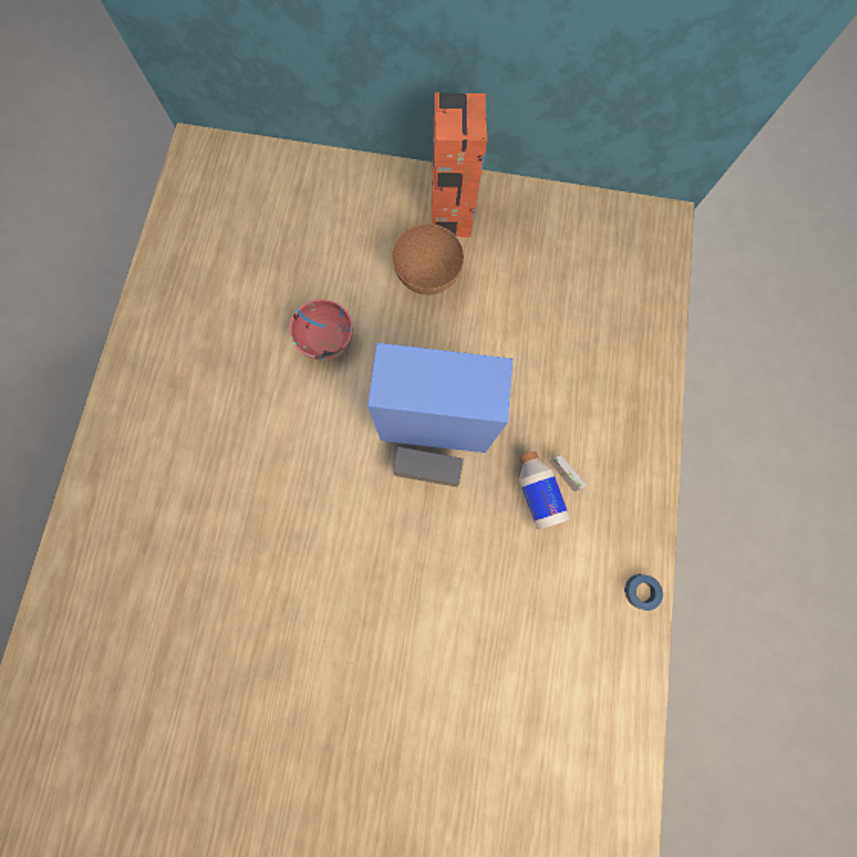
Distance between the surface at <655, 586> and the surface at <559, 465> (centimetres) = 25.1
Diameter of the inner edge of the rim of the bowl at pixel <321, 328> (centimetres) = 10.4
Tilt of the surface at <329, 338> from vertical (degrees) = 90
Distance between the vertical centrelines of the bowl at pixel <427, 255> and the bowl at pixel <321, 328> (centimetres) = 22.9
